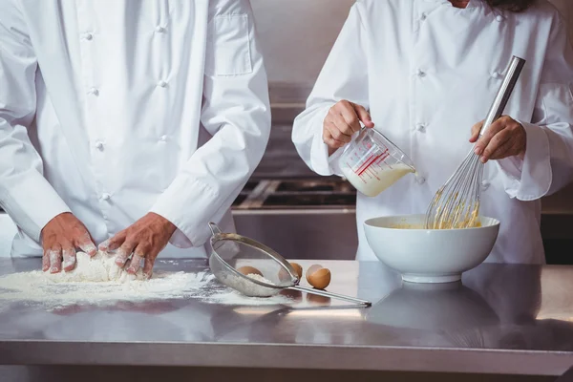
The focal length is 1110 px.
How far is point (237, 31) located from the white mixing bowl at (429, 247)? Report lengths in centimetres. Format: JSON
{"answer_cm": 74}

Please tell me the depth of the white mixing bowl at (429, 247) as seen from the camera. Report lengths in centimetres. Format: JSON
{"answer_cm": 200}

What depth does the camera see the plastic measuring jug at (372, 162) at? Report lengths in centimetres. Format: JSON
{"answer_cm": 219}

Guess how far the sieve handle at (330, 295) is from the lens. Report lengths in centimetres. Format: JSON
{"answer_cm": 194}

which is nearer, the wire mesh strainer at (261, 261) or point (237, 31)
Format: JSON
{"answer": "wire mesh strainer at (261, 261)"}

